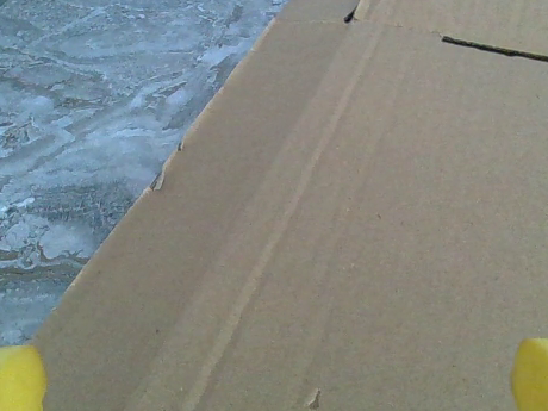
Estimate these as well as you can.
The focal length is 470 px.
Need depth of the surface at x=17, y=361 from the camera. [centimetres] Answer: 8.5cm
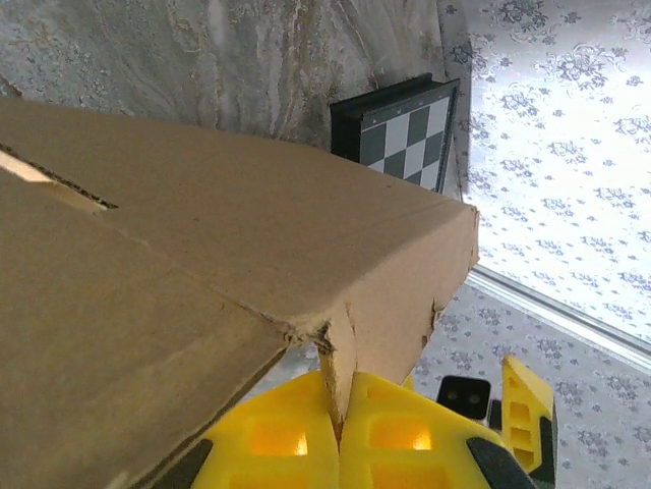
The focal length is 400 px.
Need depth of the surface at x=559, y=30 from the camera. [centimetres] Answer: 39.1cm
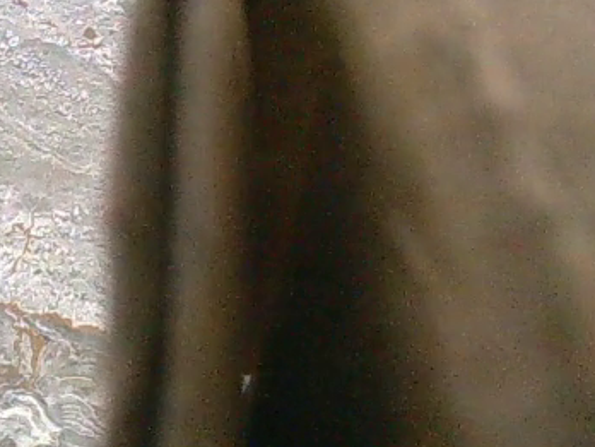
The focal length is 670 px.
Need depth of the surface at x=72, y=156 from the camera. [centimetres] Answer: 26.6cm
